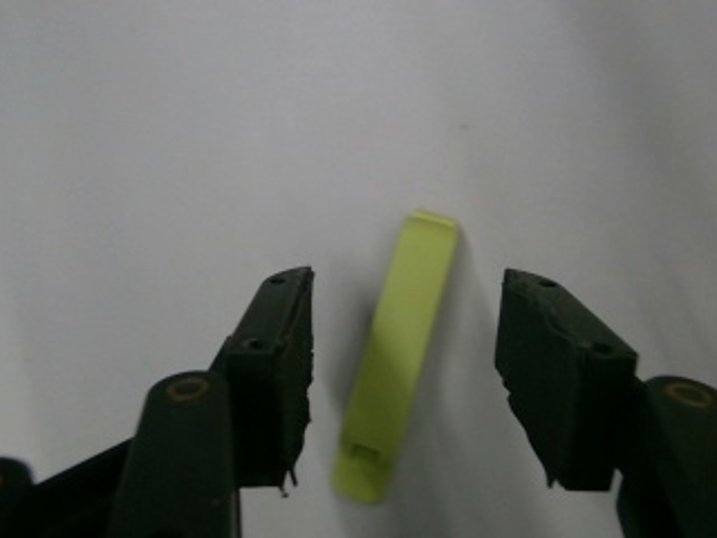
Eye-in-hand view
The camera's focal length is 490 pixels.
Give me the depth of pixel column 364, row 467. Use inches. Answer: 4.4
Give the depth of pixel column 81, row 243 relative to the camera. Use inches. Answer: 5.3
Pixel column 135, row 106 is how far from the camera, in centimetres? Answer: 13.9
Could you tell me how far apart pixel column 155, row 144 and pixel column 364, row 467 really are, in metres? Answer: 0.102
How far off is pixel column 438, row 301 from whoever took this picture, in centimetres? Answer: 11.1
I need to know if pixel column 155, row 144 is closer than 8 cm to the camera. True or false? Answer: false
